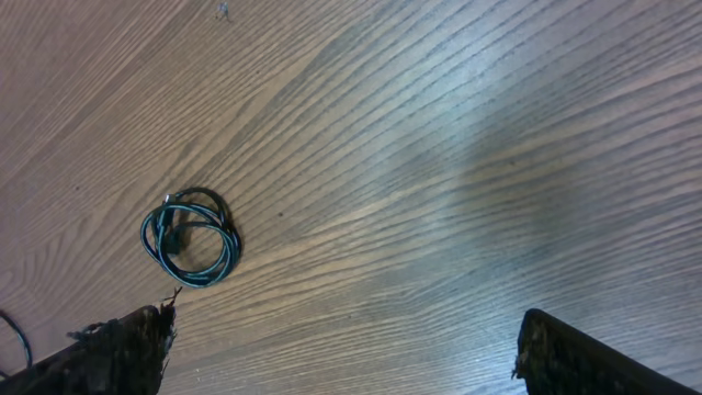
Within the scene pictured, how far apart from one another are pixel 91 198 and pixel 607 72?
1.536 ft

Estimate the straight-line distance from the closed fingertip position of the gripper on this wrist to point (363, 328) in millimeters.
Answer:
215

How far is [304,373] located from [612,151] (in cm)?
29.9

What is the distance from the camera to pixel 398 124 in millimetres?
252

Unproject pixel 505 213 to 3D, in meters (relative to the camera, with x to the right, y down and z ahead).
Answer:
(0.106, 0.012, 0.239)

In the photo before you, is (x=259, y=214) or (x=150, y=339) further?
(x=259, y=214)

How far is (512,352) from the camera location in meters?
0.257

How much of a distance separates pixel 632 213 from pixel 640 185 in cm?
1.7

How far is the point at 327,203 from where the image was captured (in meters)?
0.284

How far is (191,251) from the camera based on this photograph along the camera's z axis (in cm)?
34.5

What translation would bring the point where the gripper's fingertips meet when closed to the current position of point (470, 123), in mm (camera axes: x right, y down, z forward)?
(82, -83, 141)

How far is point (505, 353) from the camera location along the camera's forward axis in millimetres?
259

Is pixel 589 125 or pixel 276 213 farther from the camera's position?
pixel 276 213

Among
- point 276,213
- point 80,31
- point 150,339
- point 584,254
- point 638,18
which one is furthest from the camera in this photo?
point 80,31

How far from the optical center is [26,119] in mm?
392

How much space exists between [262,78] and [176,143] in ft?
0.360

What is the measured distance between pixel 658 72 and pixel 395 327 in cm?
23.8

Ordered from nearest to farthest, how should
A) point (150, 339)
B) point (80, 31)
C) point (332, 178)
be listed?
point (150, 339) < point (332, 178) < point (80, 31)

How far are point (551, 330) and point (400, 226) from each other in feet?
0.608

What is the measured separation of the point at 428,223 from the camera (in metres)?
0.259

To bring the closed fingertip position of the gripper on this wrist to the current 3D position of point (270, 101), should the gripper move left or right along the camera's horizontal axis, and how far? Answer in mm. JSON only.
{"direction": "left", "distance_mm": 61}

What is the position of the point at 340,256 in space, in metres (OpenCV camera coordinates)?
(-0.006, 0.049, 0.289)

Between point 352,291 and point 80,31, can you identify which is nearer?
point 352,291

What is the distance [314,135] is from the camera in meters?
0.276

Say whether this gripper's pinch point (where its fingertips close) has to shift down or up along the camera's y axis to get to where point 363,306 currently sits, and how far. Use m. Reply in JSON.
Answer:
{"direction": "down", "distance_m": 0.056}

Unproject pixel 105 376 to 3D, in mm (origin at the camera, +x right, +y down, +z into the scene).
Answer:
(-48, 36, 71)

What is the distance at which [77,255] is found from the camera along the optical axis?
409 mm
